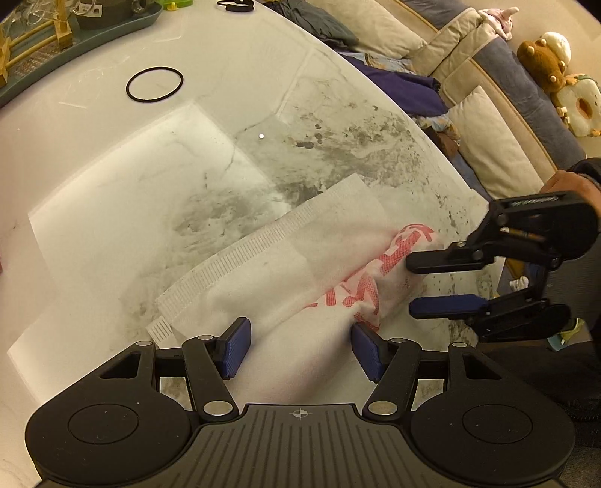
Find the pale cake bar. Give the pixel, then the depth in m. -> not in this picture
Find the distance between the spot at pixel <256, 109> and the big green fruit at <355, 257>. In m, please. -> not in this picture
